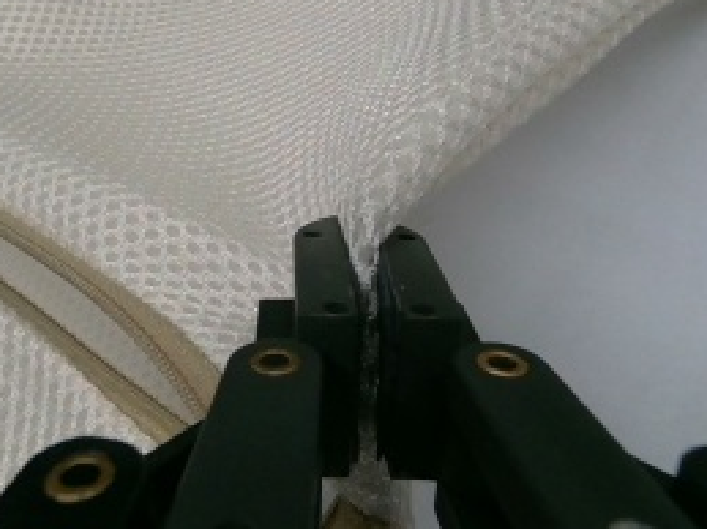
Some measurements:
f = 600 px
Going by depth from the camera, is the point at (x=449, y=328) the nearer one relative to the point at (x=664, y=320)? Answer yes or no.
Yes
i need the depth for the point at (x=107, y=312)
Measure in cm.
Close to 11.1 cm.
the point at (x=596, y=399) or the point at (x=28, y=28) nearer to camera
The point at (x=596, y=399), by the look of it.
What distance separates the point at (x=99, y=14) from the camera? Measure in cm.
Around 20.2 cm.
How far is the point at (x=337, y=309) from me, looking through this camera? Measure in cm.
I'd estimate 7.9 cm.
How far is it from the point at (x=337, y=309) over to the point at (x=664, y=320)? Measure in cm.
Estimated: 10.1 cm.
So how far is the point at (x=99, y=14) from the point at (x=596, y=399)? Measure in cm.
I get 19.8 cm.
